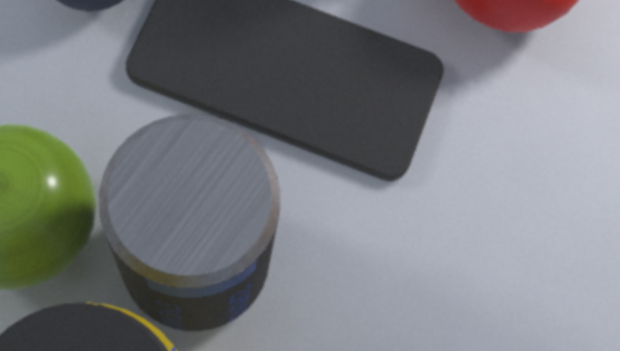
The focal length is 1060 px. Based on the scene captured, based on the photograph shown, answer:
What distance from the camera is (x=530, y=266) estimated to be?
1.788 ft

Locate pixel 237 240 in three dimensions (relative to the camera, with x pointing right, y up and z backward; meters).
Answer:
(-0.029, -0.026, -0.424)

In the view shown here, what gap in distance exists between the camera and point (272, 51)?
562 millimetres

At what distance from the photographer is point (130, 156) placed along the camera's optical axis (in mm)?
431

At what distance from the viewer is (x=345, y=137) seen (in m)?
0.550

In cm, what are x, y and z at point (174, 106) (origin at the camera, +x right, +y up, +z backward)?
(-7.1, 3.6, -55.6)

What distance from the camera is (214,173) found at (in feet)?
1.415

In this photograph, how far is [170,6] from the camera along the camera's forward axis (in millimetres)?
565

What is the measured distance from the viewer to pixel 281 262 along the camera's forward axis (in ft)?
1.755

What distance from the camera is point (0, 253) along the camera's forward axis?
46.3 cm

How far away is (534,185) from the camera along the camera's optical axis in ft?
1.834

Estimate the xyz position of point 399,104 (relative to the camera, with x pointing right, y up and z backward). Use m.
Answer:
(0.047, 0.037, -0.558)

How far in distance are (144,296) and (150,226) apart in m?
0.054
